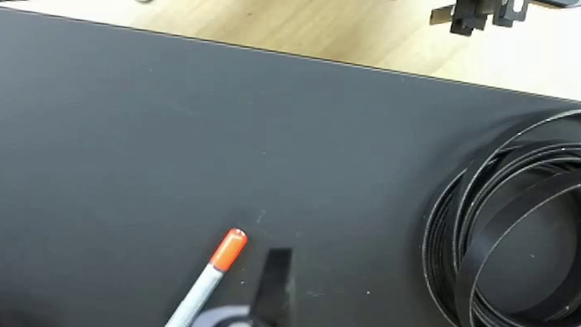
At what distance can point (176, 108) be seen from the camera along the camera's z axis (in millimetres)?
534

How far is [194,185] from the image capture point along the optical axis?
1.796ft

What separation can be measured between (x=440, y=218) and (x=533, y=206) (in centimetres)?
8.7

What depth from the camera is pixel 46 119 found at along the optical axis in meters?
0.535

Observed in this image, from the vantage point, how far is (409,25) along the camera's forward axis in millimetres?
1429

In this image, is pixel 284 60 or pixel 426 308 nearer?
pixel 284 60

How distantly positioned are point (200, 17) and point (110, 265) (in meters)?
0.952

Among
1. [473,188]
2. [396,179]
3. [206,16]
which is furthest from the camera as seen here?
[206,16]

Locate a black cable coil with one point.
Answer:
(449, 269)

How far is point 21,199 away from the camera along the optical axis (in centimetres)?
54.8

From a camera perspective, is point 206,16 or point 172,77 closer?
point 172,77

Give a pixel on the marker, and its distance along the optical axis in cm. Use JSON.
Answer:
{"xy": [197, 300], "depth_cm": 55.3}

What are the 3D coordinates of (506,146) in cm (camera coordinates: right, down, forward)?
(19.4, -1.6, 52.6)

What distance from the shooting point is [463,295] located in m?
0.482

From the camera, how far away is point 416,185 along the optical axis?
549 mm

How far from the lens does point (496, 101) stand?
0.535m

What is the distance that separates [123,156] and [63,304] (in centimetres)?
15.3

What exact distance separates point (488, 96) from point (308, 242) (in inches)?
8.35

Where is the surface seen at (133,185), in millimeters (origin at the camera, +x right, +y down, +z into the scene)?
(-137, 20, 547)
